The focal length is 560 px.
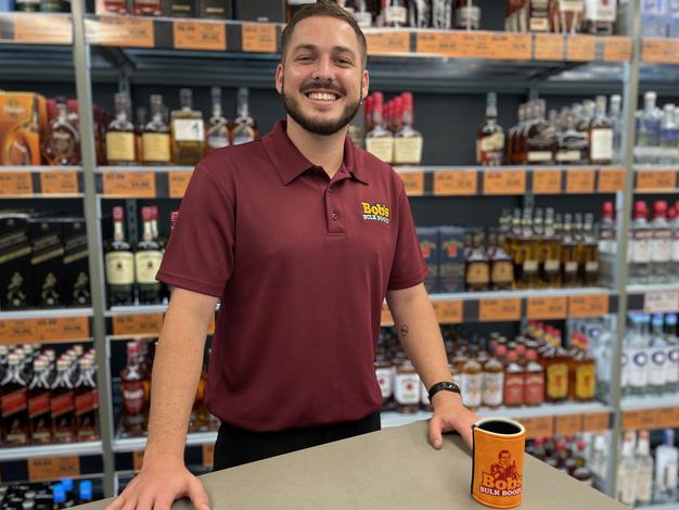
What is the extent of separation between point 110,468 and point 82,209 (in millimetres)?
1201

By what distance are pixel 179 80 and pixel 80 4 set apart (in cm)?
68

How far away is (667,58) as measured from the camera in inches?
92.9

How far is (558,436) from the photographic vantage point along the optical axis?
2.94m

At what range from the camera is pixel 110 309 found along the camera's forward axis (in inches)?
87.0

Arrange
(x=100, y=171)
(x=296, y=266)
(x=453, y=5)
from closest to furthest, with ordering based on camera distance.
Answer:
1. (x=296, y=266)
2. (x=100, y=171)
3. (x=453, y=5)

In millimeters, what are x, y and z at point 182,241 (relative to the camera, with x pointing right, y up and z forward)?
(-330, 29, 1185)

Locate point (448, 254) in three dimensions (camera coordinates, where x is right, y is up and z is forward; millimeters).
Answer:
(483, 2, 2485)

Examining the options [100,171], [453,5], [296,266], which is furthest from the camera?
[453,5]

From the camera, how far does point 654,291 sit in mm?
2497

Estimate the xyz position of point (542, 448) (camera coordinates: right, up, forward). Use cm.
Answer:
(104, -99, 286)

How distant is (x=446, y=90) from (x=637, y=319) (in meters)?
1.49

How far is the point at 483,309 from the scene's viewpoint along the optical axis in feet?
7.78

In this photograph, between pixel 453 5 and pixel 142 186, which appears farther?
pixel 453 5

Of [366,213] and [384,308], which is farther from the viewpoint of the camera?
[384,308]

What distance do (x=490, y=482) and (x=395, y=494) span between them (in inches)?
6.1

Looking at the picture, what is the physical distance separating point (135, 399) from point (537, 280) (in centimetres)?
183

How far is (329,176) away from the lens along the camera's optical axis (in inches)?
54.0

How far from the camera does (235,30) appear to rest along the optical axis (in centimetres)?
205

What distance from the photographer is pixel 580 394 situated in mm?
2584

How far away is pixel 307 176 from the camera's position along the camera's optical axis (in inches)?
53.3

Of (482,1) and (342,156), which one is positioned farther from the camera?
(482,1)

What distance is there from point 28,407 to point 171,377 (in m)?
1.44
